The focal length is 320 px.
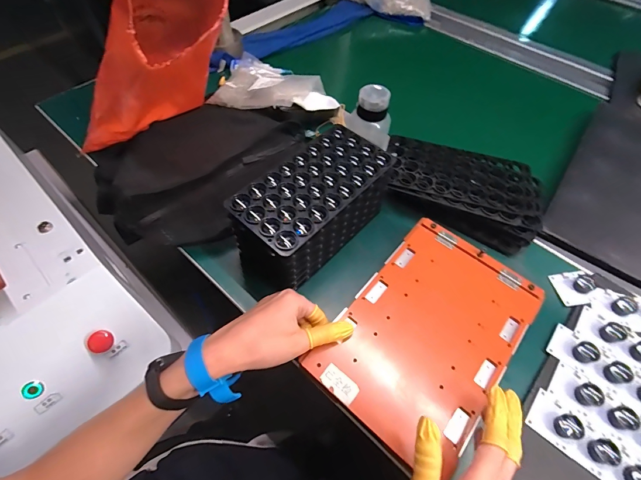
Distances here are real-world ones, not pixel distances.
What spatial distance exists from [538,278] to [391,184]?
0.231 m

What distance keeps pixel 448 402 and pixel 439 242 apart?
0.184 meters

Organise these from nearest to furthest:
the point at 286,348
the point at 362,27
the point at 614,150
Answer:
the point at 286,348 → the point at 614,150 → the point at 362,27

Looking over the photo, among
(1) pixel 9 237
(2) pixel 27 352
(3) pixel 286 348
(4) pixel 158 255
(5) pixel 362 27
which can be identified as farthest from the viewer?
(4) pixel 158 255

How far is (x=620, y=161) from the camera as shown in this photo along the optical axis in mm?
532

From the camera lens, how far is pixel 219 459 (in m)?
0.494

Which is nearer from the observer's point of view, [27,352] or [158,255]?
[27,352]

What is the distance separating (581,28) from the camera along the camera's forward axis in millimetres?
1066

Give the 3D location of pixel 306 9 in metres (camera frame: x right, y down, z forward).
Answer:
(-0.037, -0.601, 0.846)

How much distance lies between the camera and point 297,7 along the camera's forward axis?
840 mm

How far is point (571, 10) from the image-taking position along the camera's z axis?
1.044m

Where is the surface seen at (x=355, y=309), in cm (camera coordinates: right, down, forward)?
(4.0, 7.7, 36.3)

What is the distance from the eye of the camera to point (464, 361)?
0.335m

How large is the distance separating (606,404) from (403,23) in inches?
34.18

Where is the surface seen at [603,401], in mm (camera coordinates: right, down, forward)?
(289, 165, 332)

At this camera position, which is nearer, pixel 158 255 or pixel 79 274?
pixel 79 274

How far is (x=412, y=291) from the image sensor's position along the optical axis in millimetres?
376

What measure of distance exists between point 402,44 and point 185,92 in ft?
2.014

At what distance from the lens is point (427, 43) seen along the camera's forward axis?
823mm

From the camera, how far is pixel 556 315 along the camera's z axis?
404mm

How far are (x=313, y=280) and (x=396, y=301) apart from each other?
113 mm

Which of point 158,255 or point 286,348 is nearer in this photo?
point 286,348

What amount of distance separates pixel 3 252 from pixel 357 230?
0.493 metres
